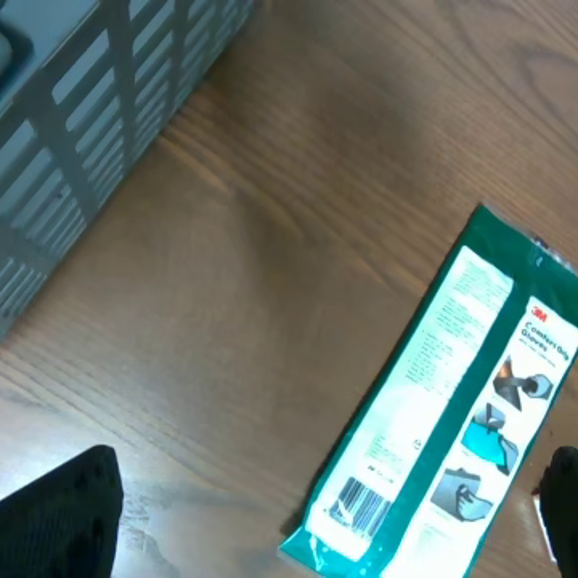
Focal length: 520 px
Which side should I shove the package from, left or right, so it slides out of the frame across the closer side edge? left
Would shifting the gripper slightly rightward, as seen by the camera, bring it nearer to the package? yes
